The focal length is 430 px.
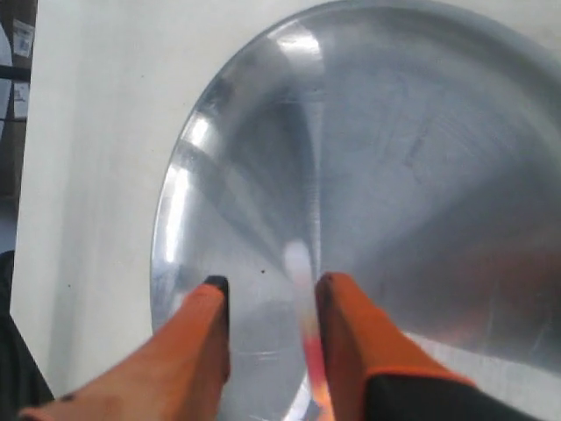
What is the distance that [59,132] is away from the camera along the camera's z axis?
48.0 cm

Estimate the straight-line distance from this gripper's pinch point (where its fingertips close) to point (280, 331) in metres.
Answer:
0.10

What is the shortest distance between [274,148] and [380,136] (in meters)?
0.06

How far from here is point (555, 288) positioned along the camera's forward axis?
0.421 feet

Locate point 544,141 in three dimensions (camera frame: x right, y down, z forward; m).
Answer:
(0.077, -0.015, 0.127)

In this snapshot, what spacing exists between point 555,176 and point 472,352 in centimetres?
6.4

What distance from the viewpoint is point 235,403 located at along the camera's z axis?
241mm

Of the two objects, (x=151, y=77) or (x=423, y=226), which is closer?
(x=423, y=226)

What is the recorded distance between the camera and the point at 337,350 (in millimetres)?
100

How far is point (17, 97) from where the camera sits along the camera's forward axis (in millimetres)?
1379

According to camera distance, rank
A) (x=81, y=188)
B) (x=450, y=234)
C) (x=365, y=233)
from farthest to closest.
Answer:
1. (x=81, y=188)
2. (x=365, y=233)
3. (x=450, y=234)

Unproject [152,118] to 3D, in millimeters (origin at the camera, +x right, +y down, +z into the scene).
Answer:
(-95, -55, 323)

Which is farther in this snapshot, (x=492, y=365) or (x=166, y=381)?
(x=492, y=365)

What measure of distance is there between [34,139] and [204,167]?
40.1 cm

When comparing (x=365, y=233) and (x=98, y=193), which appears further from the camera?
(x=98, y=193)

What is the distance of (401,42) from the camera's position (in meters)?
0.16

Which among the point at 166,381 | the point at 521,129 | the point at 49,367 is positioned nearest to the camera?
the point at 166,381

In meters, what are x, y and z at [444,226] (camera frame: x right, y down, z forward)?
(0.059, 0.012, 0.154)

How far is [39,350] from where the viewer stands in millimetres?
519

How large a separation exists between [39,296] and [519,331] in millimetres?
538

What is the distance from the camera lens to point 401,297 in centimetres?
16.8

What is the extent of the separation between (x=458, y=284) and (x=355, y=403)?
8.4cm

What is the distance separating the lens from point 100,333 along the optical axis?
386mm

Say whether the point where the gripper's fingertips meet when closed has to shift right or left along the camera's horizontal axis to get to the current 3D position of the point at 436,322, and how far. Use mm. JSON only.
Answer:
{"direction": "right", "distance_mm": 57}

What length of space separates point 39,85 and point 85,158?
18.7 cm

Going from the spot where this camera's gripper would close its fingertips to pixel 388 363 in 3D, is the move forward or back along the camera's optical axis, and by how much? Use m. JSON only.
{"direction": "back", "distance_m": 0.045}

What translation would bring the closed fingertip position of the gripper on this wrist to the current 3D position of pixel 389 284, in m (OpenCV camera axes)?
(0.044, 0.005, 0.052)
